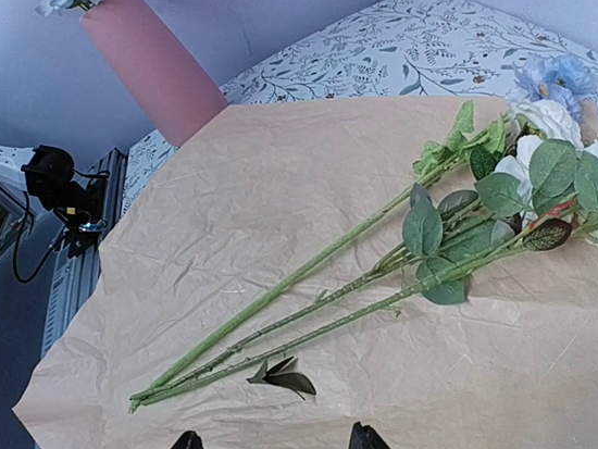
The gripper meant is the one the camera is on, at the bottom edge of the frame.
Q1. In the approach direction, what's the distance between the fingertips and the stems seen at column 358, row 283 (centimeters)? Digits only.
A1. 18.2

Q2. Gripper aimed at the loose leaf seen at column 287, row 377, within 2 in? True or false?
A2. false

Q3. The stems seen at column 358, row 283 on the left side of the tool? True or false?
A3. false

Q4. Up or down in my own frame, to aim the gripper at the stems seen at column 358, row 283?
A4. down

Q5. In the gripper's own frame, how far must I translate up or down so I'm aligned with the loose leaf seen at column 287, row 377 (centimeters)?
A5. 10.8 down

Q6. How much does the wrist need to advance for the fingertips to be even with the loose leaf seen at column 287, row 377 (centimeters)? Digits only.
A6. 14.1

